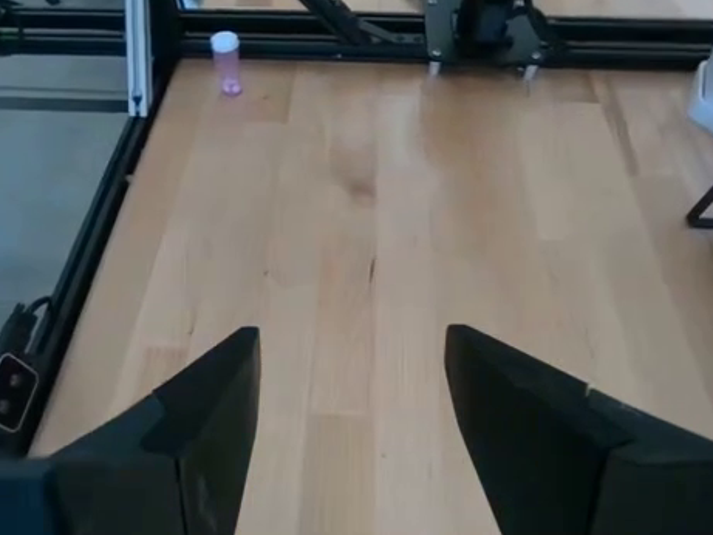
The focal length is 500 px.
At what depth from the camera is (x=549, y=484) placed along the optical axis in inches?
2.97

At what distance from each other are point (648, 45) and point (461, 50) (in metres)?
0.23

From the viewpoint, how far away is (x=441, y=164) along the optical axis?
494 mm

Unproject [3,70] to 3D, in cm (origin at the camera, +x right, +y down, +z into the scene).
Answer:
(-143.7, -80.5, 189.6)

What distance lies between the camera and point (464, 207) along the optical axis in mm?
464

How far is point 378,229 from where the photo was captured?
0.45 meters

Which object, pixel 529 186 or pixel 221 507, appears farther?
pixel 529 186

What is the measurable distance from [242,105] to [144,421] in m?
0.52

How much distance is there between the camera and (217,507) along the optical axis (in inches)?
2.81

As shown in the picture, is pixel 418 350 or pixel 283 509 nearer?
pixel 283 509

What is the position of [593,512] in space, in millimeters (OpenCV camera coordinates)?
(30, 31, 66)

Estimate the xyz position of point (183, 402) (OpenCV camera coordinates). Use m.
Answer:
(-0.024, 0.019, 0.068)

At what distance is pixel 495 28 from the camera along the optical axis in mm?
550

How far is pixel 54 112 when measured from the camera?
5.778ft

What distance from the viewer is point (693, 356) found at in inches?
15.39

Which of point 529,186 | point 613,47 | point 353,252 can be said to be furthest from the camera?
point 613,47

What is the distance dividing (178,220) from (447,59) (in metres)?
0.34

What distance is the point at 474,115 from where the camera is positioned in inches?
21.15

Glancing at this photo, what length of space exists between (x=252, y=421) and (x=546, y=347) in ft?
1.12

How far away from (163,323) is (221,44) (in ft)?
0.97

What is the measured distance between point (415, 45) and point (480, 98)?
0.10 metres

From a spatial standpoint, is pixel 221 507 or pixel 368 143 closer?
pixel 221 507

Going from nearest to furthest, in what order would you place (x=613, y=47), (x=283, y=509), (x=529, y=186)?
(x=283, y=509) → (x=529, y=186) → (x=613, y=47)
